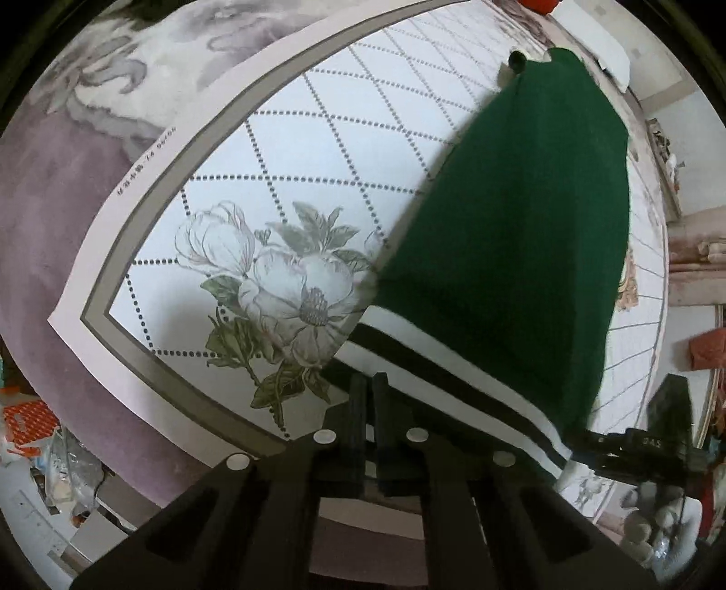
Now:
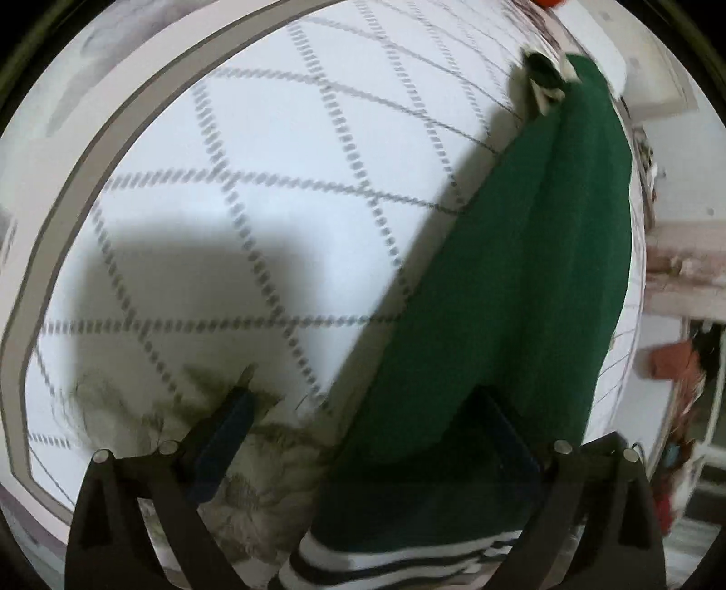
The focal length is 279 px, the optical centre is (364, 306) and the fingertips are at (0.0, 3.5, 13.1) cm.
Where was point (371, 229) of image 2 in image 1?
[407, 147]
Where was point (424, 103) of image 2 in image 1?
[434, 90]
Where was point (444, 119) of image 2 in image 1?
[448, 98]
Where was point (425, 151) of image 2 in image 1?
[437, 115]
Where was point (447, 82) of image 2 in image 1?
[449, 78]
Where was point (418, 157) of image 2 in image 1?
[432, 117]
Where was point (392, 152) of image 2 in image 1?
[415, 113]
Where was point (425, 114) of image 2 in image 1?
[435, 96]
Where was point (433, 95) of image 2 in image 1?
[439, 85]
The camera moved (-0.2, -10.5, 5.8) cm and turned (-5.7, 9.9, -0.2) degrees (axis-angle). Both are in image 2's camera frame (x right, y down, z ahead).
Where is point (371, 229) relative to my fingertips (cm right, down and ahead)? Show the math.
Match in image 1: (407, 147)
Lens distortion: too large to triangulate
Depth ≈ 11.5 cm
Right of the camera = (x − centre x) × depth ÷ focal length = (371 − 364) × 11.5 ÷ 279 = 0.3 cm
Down from the camera = (y − centre y) × depth ÷ focal length = (229 − 306) × 11.5 ÷ 279 = -3.2 cm
From the fingertips = (right, down, depth) − fingertips = (0.3, -3.2, 11.5) − (0.0, 3.5, 13.1) = (0.3, -6.7, -1.6) cm
Would the fingertips close on that exact spot? no
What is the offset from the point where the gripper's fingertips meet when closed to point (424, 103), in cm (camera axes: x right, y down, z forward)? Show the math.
Match in image 1: (434, 90)
Lens distortion: too large to triangulate
Depth ≈ 12.0 cm
Right of the camera ≈ 3.3 cm
Down from the camera ≈ -11.1 cm
From the fingertips = (right, down, depth) − fingertips = (3.3, -11.1, 12.0) − (0.0, 3.5, 13.1) = (3.3, -14.6, -1.1) cm
Would the fingertips close on that exact spot? no
